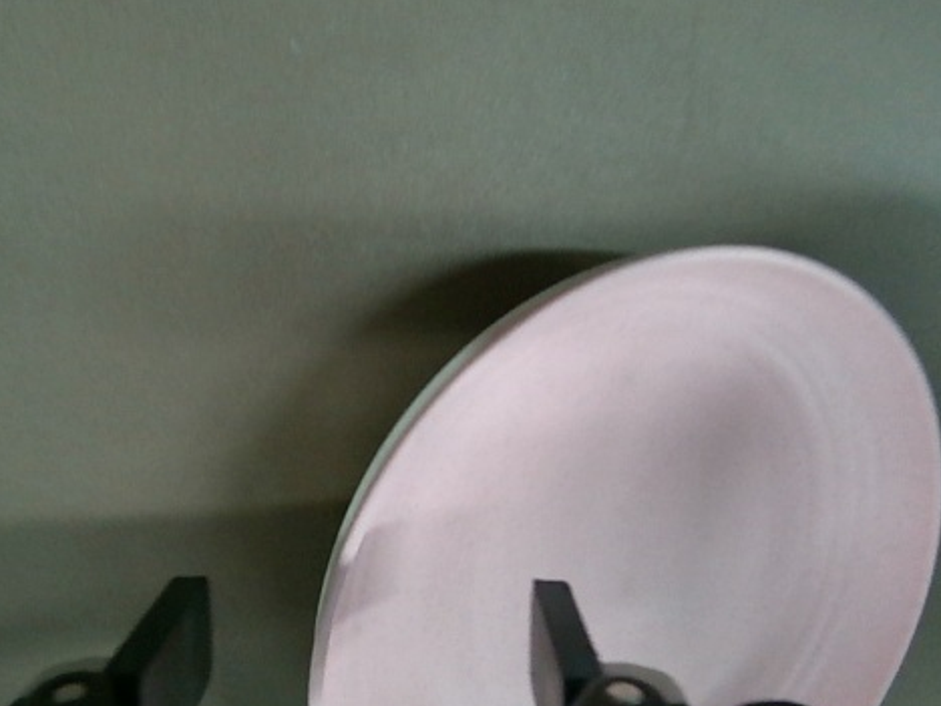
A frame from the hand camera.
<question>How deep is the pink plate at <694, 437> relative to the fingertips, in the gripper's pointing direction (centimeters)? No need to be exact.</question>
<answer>5 cm.</answer>
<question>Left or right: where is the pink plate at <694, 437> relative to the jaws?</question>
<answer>Right.</answer>
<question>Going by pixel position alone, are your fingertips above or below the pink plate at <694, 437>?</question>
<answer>Below.</answer>
